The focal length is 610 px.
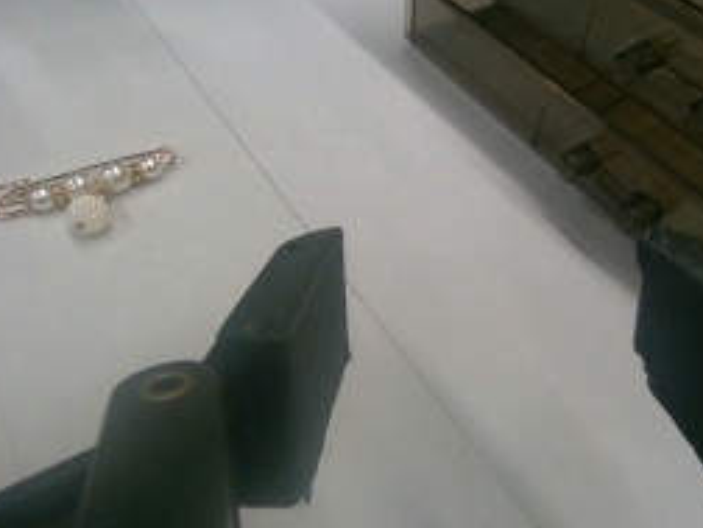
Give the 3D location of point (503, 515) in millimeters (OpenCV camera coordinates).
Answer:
(36, 60, 143)

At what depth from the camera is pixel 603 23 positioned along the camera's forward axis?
167mm

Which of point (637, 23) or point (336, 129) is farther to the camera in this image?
point (336, 129)

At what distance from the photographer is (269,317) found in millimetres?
77

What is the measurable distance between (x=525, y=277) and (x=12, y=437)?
142 mm

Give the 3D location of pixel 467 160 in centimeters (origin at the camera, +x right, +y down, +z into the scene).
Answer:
(4.1, -3.7, 21.1)

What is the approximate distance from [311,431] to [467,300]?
105mm

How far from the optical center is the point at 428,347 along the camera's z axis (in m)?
0.170

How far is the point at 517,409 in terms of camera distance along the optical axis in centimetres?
15.7

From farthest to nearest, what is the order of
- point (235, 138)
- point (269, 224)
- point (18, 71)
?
point (18, 71) → point (235, 138) → point (269, 224)

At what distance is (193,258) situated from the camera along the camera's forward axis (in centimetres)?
19.2

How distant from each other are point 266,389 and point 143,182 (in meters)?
0.155

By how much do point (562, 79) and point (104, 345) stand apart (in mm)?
156

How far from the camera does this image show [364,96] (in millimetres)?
234

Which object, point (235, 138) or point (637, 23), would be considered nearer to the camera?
point (637, 23)

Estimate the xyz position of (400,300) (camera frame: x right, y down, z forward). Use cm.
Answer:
(1.5, 1.1, 18.0)

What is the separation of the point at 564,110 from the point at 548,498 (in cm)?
11.7

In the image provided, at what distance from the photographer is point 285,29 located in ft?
0.856

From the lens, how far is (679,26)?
0.144 metres

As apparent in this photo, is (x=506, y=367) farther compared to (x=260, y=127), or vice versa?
(x=260, y=127)

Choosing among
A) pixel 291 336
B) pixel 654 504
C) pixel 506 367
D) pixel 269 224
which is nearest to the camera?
pixel 291 336

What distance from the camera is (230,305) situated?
0.596ft
